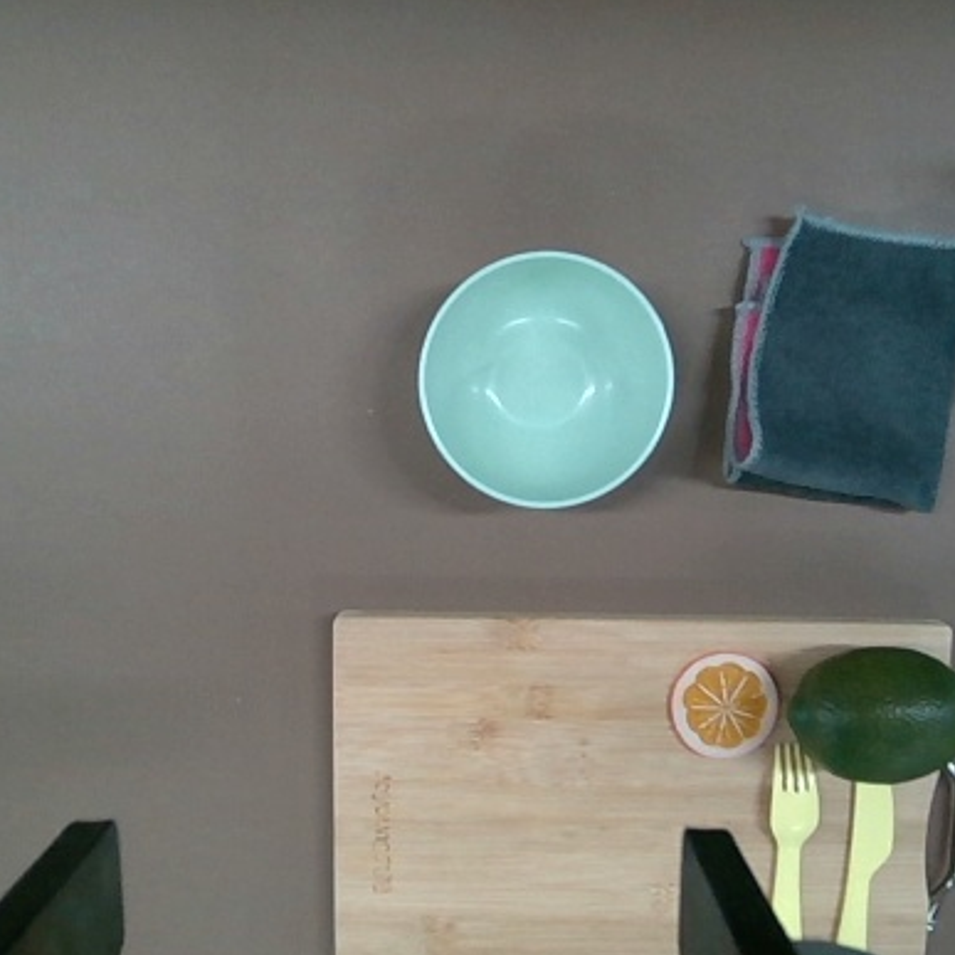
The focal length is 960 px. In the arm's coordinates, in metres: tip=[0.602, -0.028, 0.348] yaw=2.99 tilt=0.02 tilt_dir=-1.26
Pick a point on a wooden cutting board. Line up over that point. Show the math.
Wooden cutting board: at (640, 810)
Going straight down, the gripper lands at: (453, 554)
Offset right in the image ≈ 0.099 m
Offset up in the image ≈ -0.140 m
Image right, in the arm's axes = (cos(yaw), sin(yaw)) = (cos(2.99), sin(2.99)) = (-0.989, 0.151)
Image up, in the arm's axes = (-sin(yaw), cos(yaw)) = (-0.151, -0.989)
Move = offset right · image right + offset up · image up = 0.099 · (-0.989, 0.151) + (-0.140) · (-0.151, -0.989) = (-0.077, 0.153) m
Goal = tip + move = (0.602, -0.028) + (-0.077, 0.153) = (0.525, 0.125) m
Distance to move = √((-0.077)² + 0.153²) = 0.171 m
Lined up already (within 0.02 m)? 0.171 ≥ 0.02, so no
